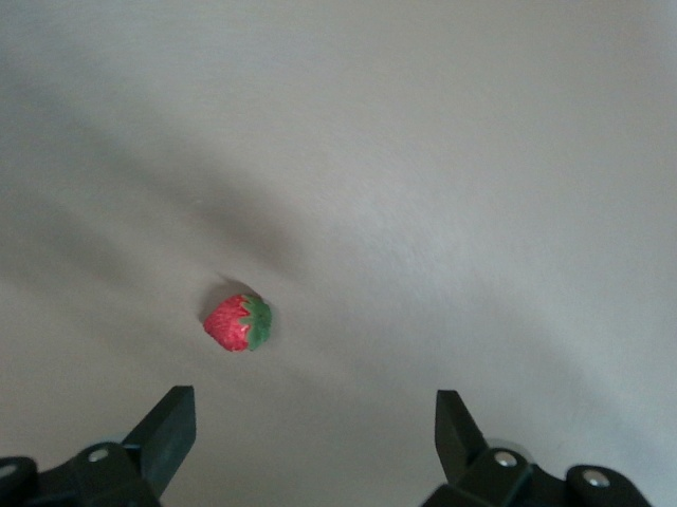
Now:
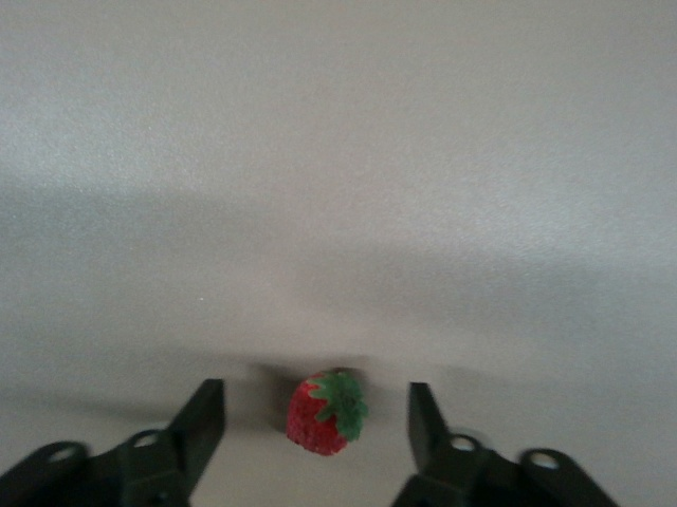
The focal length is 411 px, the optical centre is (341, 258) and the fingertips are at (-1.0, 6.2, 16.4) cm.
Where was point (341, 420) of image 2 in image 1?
[251, 331]
